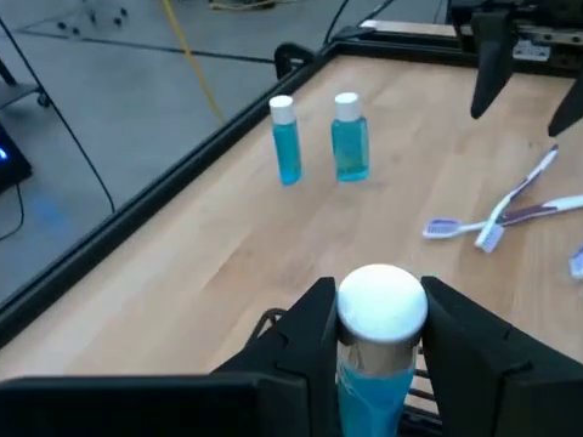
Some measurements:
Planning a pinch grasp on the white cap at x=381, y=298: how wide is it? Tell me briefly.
Measured across, the white cap at x=381, y=298 comes to 2.1 cm.
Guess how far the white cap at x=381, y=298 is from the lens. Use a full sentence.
The picture puts the white cap at x=381, y=298 at a depth of 9.2 cm.
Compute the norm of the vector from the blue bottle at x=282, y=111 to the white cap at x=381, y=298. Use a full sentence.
Going straight from the blue bottle at x=282, y=111 to the white cap at x=381, y=298 covers 31.3 cm.
